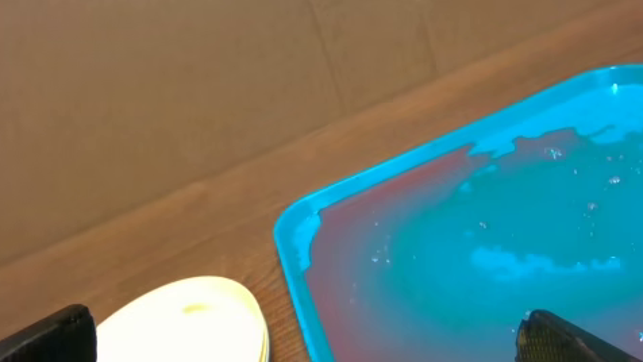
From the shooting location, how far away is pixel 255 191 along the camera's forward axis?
1.762 ft

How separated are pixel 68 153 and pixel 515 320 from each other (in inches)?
22.32

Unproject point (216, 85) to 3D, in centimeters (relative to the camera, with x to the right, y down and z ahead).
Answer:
(-14.2, -12.9, 58.9)

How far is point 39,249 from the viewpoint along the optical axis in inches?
24.04

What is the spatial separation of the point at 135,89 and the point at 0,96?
16.3 centimetres

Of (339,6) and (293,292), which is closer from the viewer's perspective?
(293,292)

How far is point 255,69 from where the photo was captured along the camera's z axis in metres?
0.592

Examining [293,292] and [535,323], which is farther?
[293,292]

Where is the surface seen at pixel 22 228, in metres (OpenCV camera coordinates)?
(-0.423, 0.068, 0.604)

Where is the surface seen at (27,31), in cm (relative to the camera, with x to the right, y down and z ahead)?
(-35.5, -18.1, 51.2)

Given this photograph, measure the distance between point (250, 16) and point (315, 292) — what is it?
381 millimetres

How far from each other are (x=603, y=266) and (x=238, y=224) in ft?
1.112

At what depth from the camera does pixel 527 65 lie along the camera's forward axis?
58.3 centimetres

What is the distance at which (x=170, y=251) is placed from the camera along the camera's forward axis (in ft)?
1.584

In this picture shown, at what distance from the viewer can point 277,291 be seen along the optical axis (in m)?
0.370

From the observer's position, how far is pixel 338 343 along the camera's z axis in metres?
0.301

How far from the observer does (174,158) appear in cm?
61.4

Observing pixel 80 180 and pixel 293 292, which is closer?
pixel 293 292

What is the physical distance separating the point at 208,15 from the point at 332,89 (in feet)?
0.639

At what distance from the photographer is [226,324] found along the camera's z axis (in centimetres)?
34.0

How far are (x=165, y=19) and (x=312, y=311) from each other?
0.414 metres

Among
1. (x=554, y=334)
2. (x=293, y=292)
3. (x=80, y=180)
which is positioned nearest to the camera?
(x=554, y=334)

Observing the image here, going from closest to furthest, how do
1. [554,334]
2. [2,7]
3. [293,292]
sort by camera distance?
1. [554,334]
2. [293,292]
3. [2,7]
